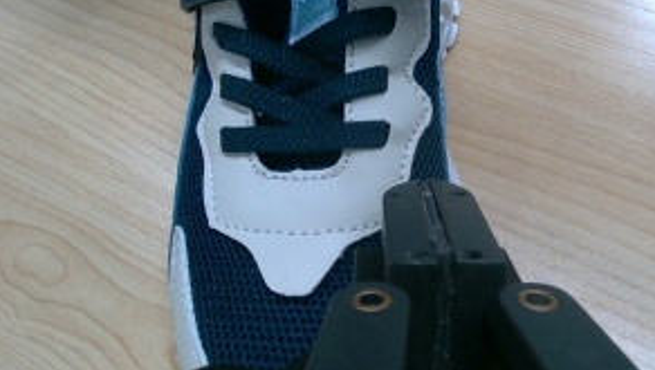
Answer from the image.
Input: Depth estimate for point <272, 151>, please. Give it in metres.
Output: 0.140
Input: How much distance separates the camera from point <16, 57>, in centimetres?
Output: 26.2
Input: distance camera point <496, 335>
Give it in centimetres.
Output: 6.8
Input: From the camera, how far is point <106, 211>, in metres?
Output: 0.198
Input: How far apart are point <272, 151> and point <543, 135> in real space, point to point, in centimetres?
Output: 10.4
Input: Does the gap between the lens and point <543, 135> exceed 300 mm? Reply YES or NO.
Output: NO
